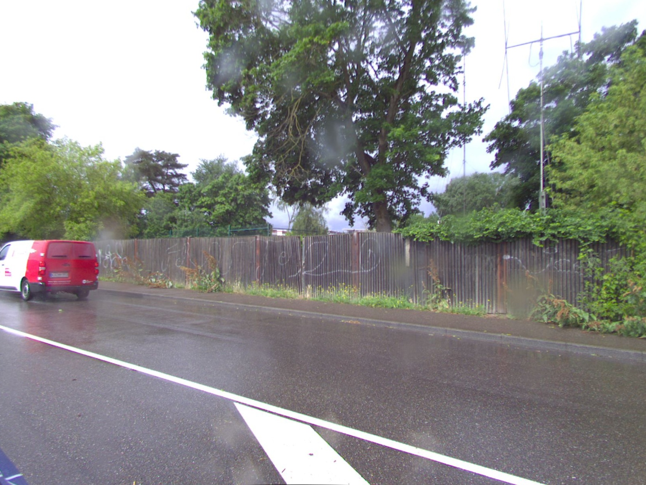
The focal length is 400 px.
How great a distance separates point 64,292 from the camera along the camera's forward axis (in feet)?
36.3

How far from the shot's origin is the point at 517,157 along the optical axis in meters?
27.5

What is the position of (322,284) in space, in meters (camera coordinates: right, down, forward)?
(-0.01, 1.28, 12.76)

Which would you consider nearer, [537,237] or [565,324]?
[565,324]

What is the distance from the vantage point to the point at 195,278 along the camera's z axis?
49.6ft

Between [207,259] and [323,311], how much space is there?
5286mm

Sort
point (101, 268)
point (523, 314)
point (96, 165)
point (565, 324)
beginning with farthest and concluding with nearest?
point (96, 165) → point (101, 268) → point (523, 314) → point (565, 324)

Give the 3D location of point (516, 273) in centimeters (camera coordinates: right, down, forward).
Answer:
(457, 72, 984)

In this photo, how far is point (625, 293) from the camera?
8.74m

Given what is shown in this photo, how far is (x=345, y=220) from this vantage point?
82.9 ft

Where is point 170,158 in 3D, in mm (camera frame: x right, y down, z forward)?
(-29540, -15873, 76729)

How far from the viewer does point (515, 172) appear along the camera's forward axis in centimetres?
2892

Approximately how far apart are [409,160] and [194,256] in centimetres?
1333

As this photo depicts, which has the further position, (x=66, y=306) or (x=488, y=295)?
(x=66, y=306)

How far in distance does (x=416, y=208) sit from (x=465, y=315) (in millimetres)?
15395

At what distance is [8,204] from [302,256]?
74.5 ft

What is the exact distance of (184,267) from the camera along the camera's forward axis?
16.7 m

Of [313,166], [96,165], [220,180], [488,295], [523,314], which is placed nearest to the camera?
[523,314]

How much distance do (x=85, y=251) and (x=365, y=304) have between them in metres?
8.38

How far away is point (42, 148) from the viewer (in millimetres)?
23931

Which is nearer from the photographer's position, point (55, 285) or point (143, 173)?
point (55, 285)

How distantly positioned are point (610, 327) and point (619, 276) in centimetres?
134

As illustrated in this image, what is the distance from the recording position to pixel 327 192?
2168cm
